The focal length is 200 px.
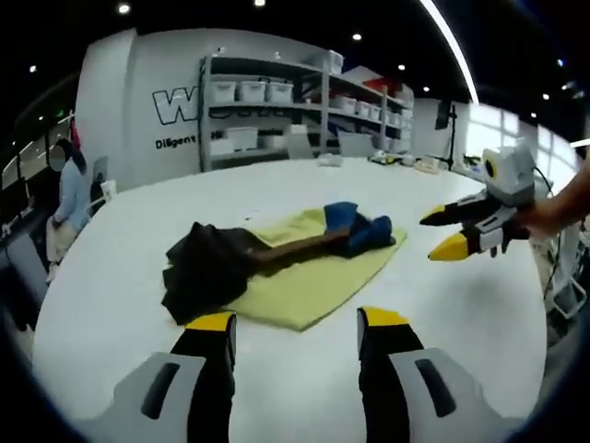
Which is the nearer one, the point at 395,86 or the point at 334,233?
the point at 334,233

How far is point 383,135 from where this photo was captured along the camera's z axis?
3.156m

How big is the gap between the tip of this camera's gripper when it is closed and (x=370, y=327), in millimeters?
57

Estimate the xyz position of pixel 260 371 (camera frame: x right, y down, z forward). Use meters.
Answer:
(-0.031, 0.123, 0.123)

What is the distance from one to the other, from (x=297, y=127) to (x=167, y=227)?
2.267 meters

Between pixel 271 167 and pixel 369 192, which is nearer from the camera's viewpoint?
pixel 369 192

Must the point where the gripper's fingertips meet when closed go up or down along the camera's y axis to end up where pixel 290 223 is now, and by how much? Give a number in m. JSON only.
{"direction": "up", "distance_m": 0.046}

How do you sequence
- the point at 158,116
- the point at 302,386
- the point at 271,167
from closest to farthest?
the point at 302,386, the point at 271,167, the point at 158,116

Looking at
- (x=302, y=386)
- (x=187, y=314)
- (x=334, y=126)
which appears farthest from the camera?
(x=334, y=126)

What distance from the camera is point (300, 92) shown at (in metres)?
2.623

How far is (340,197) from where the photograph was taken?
505 millimetres

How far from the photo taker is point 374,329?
0.258 ft

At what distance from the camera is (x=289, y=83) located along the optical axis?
8.062 ft

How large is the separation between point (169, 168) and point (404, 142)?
4.786 metres

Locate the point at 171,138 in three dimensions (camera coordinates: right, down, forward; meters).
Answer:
(-1.535, -0.980, 1.837)

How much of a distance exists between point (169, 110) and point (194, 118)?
359 mm

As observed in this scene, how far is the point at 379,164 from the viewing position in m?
1.125

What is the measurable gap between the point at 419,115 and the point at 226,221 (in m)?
5.935

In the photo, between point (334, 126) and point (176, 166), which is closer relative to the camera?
point (176, 166)

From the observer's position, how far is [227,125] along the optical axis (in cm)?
220.1

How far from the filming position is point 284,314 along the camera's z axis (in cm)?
17.5

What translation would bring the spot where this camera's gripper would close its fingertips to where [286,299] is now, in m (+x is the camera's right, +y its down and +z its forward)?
(-0.011, 0.032, 0.069)

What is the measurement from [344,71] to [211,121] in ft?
9.137

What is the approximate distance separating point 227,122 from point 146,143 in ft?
3.562

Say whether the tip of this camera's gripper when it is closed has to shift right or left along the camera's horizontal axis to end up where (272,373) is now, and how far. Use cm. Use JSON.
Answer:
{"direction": "left", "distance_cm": 1.9}

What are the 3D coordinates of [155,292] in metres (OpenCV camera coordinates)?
(-0.180, 0.089, 0.185)

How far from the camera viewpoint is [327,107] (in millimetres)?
2233
